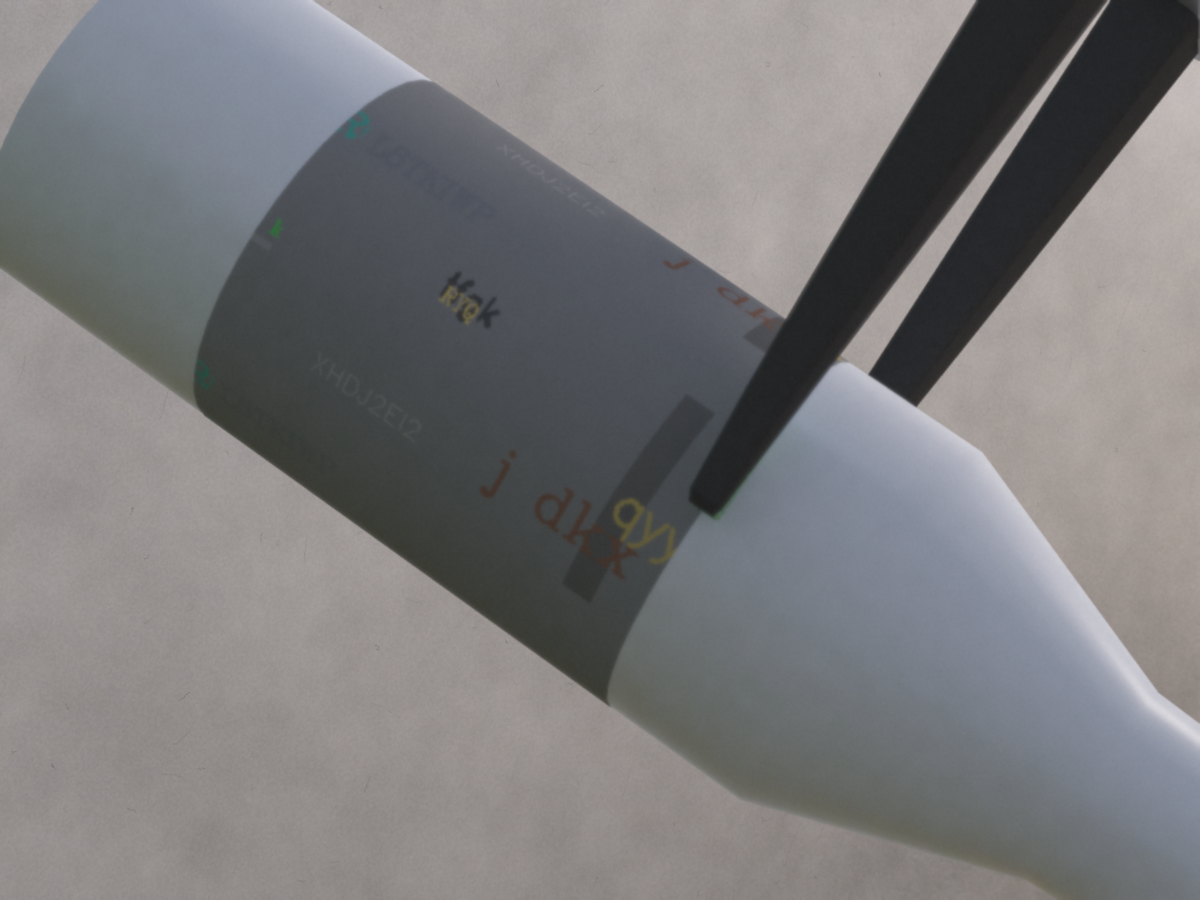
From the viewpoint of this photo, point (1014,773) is 438 mm away.
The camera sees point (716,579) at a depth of 438 mm.
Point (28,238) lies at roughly 473 mm from the camera.
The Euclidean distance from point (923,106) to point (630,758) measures 458 mm.
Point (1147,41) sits 500 mm from the camera.
